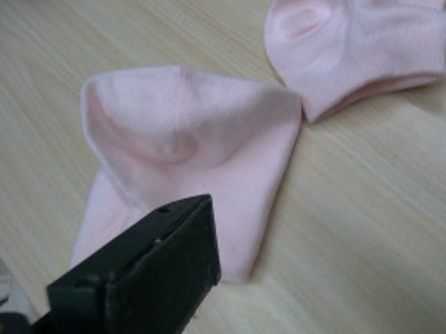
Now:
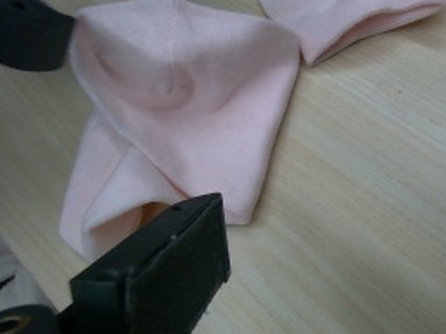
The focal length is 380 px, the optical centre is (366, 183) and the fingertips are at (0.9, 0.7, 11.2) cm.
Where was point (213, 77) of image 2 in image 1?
[217, 139]
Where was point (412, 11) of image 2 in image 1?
[412, 77]
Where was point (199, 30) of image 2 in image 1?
[204, 97]
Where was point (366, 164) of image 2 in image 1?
[361, 228]
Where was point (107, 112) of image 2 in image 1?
[115, 174]
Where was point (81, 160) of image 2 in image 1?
[89, 214]
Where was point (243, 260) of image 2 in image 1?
[239, 316]
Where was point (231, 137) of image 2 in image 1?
[233, 194]
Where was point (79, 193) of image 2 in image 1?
[86, 245]
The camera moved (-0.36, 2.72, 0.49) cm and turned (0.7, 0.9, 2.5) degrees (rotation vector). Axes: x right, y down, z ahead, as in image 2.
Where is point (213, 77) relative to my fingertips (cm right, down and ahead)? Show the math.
Same point in image 1: (217, 139)
Lens distortion: small
Corrected for the turn = (217, 139) rotated by (-0.7, -0.9, -2.5) degrees = (209, 150)
Shift in y = 150 - 77 = 73 px
Pixels from centre = 150 - 183 = -33 px
Depth = (focal length * move down - pixels from centre * move ahead) / shift = (380 * 2.72 - (-33) * 0.49) / 73 = (1033.6 - (-16.17)) / 73 = 1049.77 / 73 = 14.4 cm
Right of the camera = (x - centre x) * depth / focal length = (213 - 366) * 14.4 / 380 = -5.8 cm
Down from the camera = (y - centre y) * depth / focal length = (77 - 183) * 14.4 / 380 = -4.0 cm
From the fingertips = (right, down, depth) - fingertips = (-5.8, -4.0, 14.4) - (0.9, 0.7, 11.2) = (-6.7, -4.7, 3.2) cm
Between the fingers? no
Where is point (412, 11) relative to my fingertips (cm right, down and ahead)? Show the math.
Same point in image 1: (412, 77)
Lens distortion: small
Corrected for the turn = (412, 77) rotated by (-0.7, -0.9, -2.5) degrees = (401, 80)
Shift in y = 80 - 11 = 69 px
Pixels from centre = 80 - 183 = -103 px
Depth = (focal length * move down - pixels from centre * move ahead) / shift = (380 * 2.72 - (-103) * 0.49) / 69 = (1033.6 - (-50.47)) / 69 = 1084.07 / 69 = 15.7 cm
Right of the camera = (x - centre x) * depth / focal length = (412 - 366) * 15.7 / 380 = 1.9 cm
Down from the camera = (y - centre y) * depth / focal length = (11 - 183) * 15.7 / 380 = -7.1 cm
From the fingertips = (right, down, depth) - fingertips = (1.9, -7.1, 15.7) - (0.9, 0.7, 11.2) = (1.0, -7.8, 4.5) cm
Between the fingers? no
